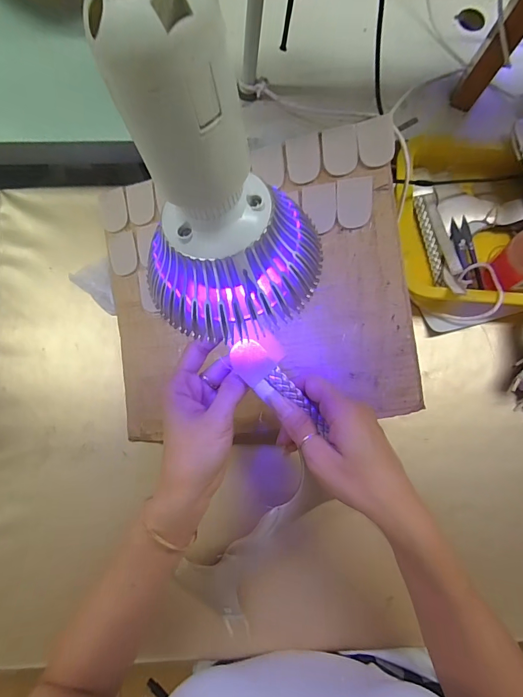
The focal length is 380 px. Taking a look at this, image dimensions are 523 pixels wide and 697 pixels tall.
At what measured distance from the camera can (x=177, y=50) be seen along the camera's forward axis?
10.0 centimetres

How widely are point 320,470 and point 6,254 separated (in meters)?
0.43

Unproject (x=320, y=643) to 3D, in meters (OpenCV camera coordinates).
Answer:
(0.061, 0.306, 0.370)

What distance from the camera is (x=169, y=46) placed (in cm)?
9.9

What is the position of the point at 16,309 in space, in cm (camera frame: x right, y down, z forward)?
(-28.1, -4.1, 43.7)

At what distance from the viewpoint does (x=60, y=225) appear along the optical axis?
0.46m

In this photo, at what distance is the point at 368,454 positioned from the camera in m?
0.26

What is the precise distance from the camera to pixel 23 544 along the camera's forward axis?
386 mm

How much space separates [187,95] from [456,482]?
0.45 m

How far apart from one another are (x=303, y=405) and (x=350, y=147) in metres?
0.26

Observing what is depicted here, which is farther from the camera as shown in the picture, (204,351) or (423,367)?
(423,367)

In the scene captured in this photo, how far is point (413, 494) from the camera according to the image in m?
0.27

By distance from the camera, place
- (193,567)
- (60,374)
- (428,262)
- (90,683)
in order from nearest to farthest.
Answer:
(90,683), (193,567), (60,374), (428,262)

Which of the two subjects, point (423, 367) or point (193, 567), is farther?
point (423, 367)

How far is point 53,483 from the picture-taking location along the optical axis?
397 millimetres

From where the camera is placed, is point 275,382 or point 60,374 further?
point 60,374

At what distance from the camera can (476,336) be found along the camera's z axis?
1.484 feet

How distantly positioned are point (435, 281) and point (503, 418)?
0.17 meters

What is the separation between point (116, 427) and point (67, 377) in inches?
3.18

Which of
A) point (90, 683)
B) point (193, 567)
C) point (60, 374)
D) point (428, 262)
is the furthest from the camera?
point (428, 262)

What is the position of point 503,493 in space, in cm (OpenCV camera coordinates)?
(27.3, 16.7, 42.4)

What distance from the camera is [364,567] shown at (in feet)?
1.29

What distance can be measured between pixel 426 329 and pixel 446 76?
303 millimetres
